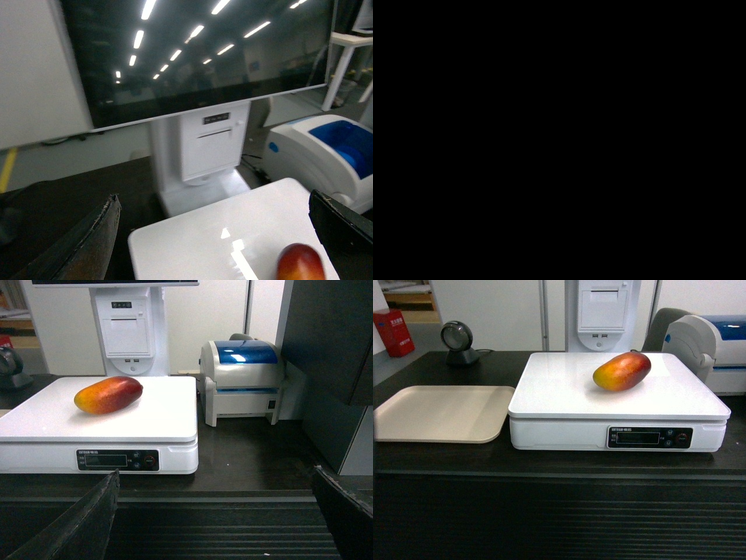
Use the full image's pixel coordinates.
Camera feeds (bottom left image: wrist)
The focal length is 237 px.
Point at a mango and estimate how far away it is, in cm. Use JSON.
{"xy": [108, 395], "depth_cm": 40.4}
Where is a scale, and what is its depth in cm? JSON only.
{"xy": [146, 414], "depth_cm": 42.6}
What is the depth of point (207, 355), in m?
0.535
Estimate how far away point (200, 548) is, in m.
0.446
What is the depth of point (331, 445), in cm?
43.3
